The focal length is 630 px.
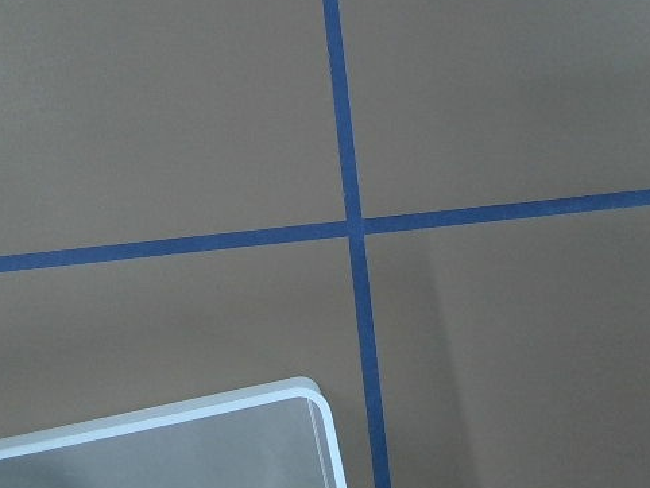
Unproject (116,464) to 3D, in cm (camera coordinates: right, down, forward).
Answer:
(-12.7, 13.5, 38.4)

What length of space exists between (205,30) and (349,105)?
0.346 feet

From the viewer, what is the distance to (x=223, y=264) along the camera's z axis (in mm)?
392

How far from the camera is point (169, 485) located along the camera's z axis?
1.255 ft

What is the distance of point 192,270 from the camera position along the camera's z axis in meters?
0.392

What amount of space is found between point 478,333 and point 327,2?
23.1 cm

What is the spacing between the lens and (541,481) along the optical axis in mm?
381

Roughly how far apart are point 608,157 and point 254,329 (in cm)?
24.5

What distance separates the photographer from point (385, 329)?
388mm

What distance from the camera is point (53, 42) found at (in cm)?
40.1

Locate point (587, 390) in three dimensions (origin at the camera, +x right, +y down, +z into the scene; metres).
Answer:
(0.159, 0.088, 0.384)

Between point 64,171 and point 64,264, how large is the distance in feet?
0.195

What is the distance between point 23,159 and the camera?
397 mm

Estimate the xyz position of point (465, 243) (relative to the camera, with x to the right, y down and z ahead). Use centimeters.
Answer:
(8.7, 0.0, 39.1)

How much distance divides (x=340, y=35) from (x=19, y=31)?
8.24 inches

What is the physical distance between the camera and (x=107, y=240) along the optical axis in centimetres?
39.3

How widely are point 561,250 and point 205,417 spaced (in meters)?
0.242

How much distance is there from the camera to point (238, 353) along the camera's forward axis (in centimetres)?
38.8
